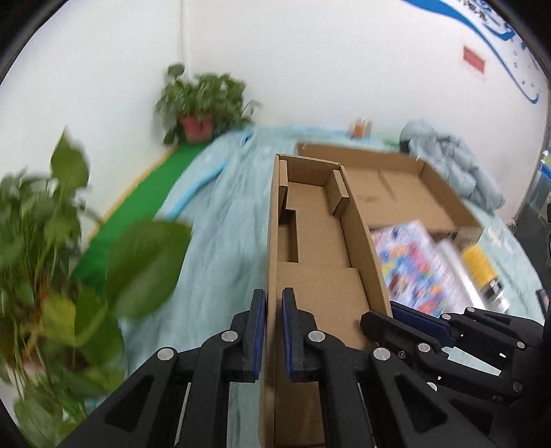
Depth reading at the point at (353, 172)? Answer in a sentence. I'd estimate 607 mm.
Distance of the point at (223, 119) from the lens? Tell me briefly. Looks like 844 mm.
depth of the point at (405, 193)
Answer in a sentence. The point at (405, 193) sits about 525 mm away.
Looking at this photo, would you say the point at (342, 246) is nearer to the camera than the point at (363, 184)? (Y/N) Y.
If I drew a straight line from the point at (353, 172) to the point at (370, 139), how long would it be? Answer in a sentence. That's roughly 474 mm.
Tell me the distance between the camera and the point at (292, 376). Tell me briefly. Roughly 64 mm.
